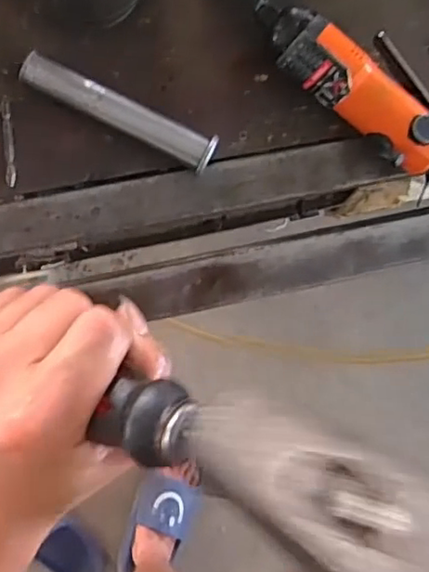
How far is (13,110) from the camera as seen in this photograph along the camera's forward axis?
15.08 inches

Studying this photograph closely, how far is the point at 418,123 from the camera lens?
15.43 inches

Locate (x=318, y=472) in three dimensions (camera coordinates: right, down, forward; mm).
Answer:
(27, 50, 171)

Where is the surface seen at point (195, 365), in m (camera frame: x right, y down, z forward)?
(-0.045, 0.165, 1.274)

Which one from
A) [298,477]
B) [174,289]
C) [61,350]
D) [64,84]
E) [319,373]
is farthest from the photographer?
[319,373]

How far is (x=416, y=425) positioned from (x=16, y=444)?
1.22 m

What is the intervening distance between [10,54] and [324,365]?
972 millimetres

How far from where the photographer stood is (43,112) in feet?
1.27

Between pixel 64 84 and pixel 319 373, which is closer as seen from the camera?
pixel 64 84

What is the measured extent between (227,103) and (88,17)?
0.11m

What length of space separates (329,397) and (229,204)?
0.89 meters

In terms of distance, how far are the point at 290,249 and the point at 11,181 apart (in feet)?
0.65

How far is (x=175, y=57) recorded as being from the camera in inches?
15.87

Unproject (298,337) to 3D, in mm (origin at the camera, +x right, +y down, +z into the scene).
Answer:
(169, 102, 1272)

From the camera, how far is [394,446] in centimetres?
129.6

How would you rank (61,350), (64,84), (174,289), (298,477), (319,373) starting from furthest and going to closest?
(319,373) > (174,289) > (64,84) > (61,350) > (298,477)

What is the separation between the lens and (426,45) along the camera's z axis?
43.4cm

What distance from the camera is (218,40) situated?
40.2 centimetres

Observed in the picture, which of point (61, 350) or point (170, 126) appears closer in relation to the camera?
point (61, 350)

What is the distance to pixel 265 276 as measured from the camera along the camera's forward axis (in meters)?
0.41

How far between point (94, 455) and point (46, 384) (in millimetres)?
39

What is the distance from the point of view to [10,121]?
383 millimetres

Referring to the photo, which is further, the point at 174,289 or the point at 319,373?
the point at 319,373
